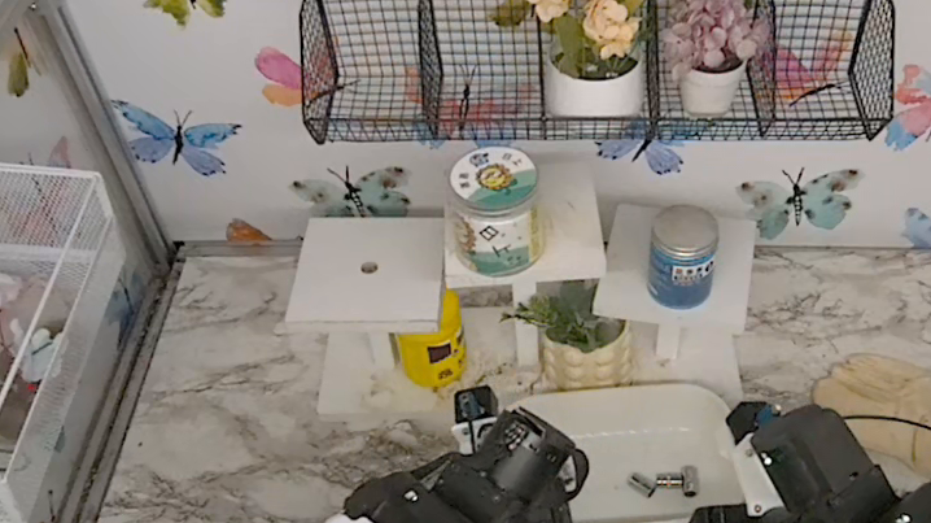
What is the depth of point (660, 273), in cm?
93.2
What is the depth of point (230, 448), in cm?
105.7
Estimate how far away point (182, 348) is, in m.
1.142
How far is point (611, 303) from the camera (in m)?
0.970
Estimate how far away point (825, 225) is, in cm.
124.9
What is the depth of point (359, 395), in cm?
108.0
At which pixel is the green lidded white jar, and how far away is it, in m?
(494, 190), 0.841 m
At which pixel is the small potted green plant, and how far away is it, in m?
(576, 352), 1.008 m
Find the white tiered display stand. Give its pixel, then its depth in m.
(361, 283), 0.991 m
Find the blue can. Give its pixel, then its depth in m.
(681, 247), 0.906 m
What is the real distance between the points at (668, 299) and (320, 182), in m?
0.494
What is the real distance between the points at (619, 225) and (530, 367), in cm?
18.7
